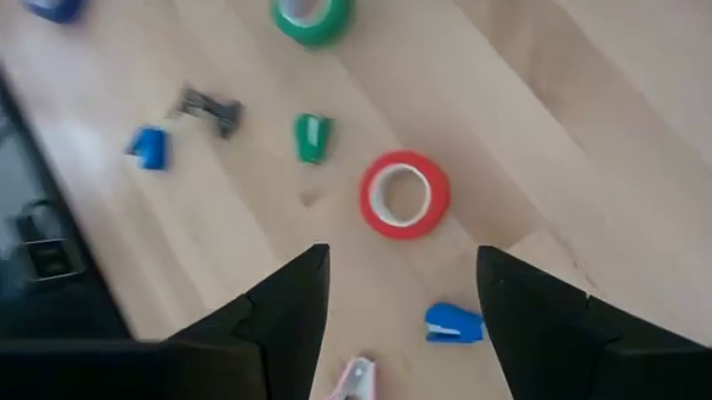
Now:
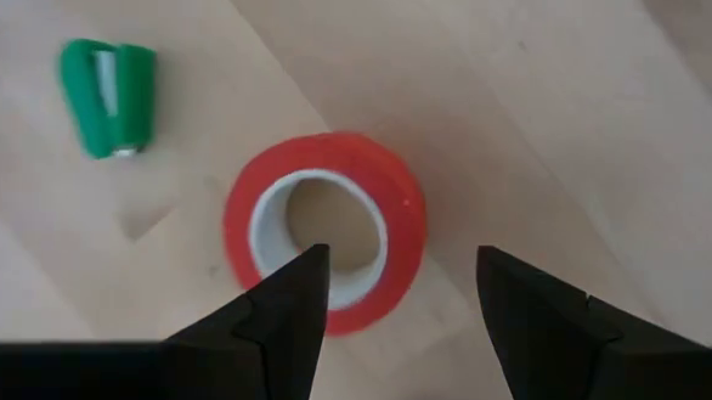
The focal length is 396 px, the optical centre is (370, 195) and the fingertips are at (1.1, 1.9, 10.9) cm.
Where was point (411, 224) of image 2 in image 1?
[442, 193]
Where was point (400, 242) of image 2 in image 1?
[435, 197]
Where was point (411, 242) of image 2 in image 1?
[442, 201]
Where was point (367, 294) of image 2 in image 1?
[417, 222]
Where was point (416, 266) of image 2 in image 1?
[443, 213]
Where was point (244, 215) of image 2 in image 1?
[369, 186]
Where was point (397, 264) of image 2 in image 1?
[433, 207]
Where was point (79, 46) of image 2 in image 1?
[305, 115]
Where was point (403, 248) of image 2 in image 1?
[437, 203]
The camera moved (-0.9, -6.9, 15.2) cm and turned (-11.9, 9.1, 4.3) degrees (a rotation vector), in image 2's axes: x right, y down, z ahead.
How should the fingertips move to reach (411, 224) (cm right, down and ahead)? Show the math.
Match in image 1: (442, 193)
Lens distortion: small
With the camera's turn undone = (442, 193) rotated by (11.9, -9.1, -4.3) degrees = (376, 107)
Parallax in y = 107 - 224 = -117 px
Pixels from centre = 107 - 195 = -88 px
Depth = (focal length · move down - pixels from centre · move ahead) / parallax = (396 · (-6.9) - (-88) · 15.2) / (-117) = (-2732.4 - (-1337.6)) / (-117) = -1394.8 / (-117) = 11.9 cm
Right of the camera = (x - centre x) · depth / focal length = (411 - 370) · 11.9 / 396 = 1.2 cm
Down from the camera = (y - centre y) · depth / focal length = (224 - 195) · 11.9 / 396 = 0.9 cm
Offset = (right, down, depth) - fingertips = (1.2, 0.9, 11.9) - (1.1, 1.9, 10.9) = (0.1, -1.0, 1.0) cm
If I closed now, would that point be between the fingertips? maybe
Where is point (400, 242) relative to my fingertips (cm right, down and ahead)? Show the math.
Match in image 1: (435, 197)
Lens distortion: small
With the camera's turn undone = (435, 197) rotated by (11.9, -9.1, -4.3) degrees = (369, 111)
Parallax in y = 111 - 242 = -131 px
Pixels from centre = 111 - 195 = -84 px
Depth = (focal length · move down - pixels from centre · move ahead) / parallax = (396 · (-6.9) - (-84) · 15.2) / (-131) = (-2732.4 - (-1276.8)) / (-131) = -1455.6 / (-131) = 11.1 cm
Right of the camera = (x - centre x) · depth / focal length = (400 - 370) · 11.1 / 396 = 0.8 cm
Down from the camera = (y - centre y) · depth / focal length = (242 - 195) · 11.1 / 396 = 1.3 cm
Offset = (right, down, depth) - fingertips = (0.8, 1.3, 11.1) - (1.1, 1.9, 10.9) = (-0.3, -0.6, 0.2) cm
If I closed now, would that point be between the fingertips? yes
